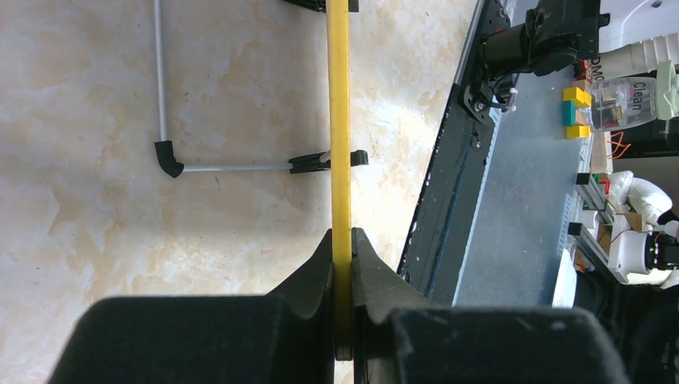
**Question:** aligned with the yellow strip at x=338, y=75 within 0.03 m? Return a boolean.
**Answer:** False

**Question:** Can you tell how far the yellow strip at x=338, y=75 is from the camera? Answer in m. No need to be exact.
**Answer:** Its depth is about 0.10 m.

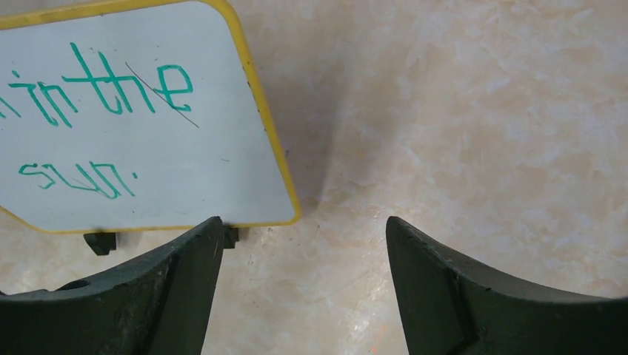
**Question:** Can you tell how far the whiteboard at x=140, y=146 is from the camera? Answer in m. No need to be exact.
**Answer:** Its depth is about 0.24 m.

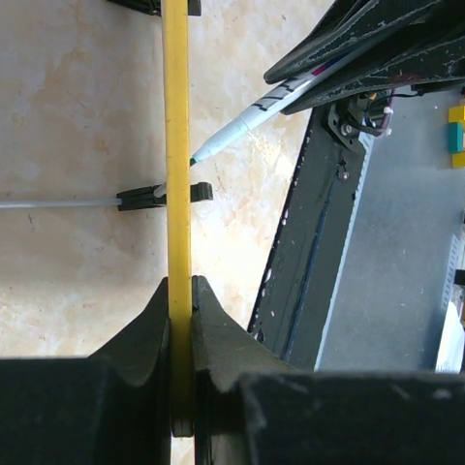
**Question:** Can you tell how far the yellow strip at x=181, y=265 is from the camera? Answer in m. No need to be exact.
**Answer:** Its depth is about 0.11 m.

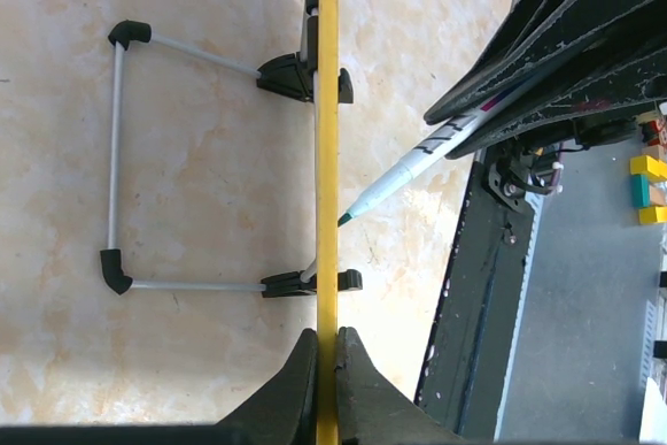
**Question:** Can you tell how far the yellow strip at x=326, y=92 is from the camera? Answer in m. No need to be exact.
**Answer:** Its depth is about 0.14 m.

